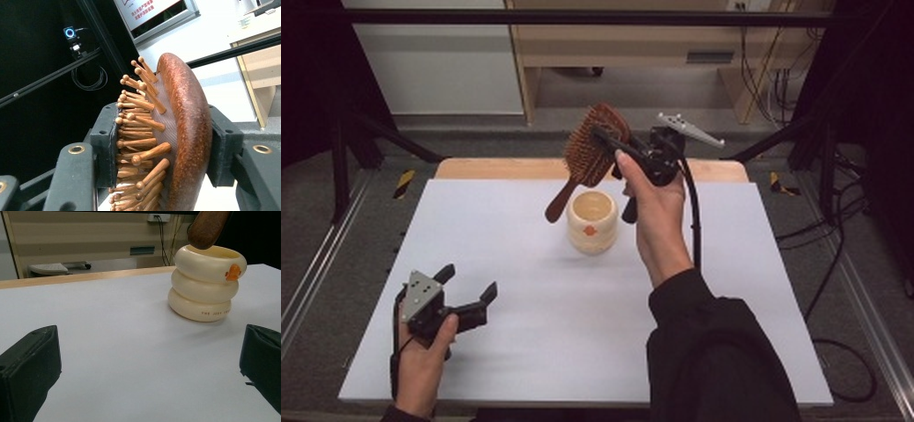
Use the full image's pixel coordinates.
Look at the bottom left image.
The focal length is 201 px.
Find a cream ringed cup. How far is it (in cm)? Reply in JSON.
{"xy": [206, 282], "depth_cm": 27.9}
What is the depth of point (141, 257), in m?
1.608
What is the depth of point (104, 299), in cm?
35.8
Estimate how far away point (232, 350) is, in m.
0.260
